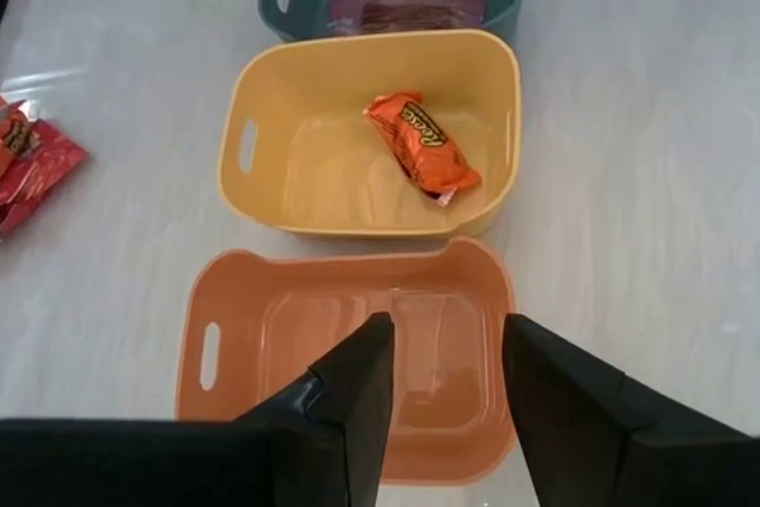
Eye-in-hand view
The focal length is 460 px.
**Question:** From the gripper camera's point of view, where exactly is the orange-red wrapper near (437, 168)? Please answer with x, y, z in mm using the axes x right, y down, z forward.
**Answer:** [25, -51, 259]

